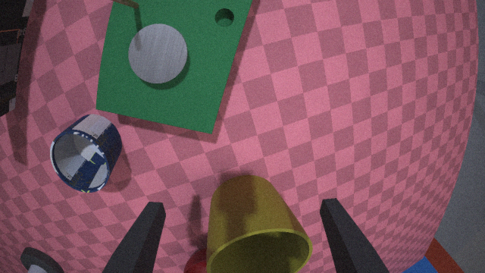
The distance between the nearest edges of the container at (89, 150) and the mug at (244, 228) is 0.102 m.
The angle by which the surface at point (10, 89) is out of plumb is 0°.
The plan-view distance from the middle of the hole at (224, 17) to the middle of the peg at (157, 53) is 0.050 m.
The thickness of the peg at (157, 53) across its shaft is 0.039 m.
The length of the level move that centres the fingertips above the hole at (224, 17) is 0.089 m.
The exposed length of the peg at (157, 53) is 0.011 m.
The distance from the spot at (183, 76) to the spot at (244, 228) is 0.122 m.
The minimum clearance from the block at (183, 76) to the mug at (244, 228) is 0.069 m.
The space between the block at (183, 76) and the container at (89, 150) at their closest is 0.023 m.
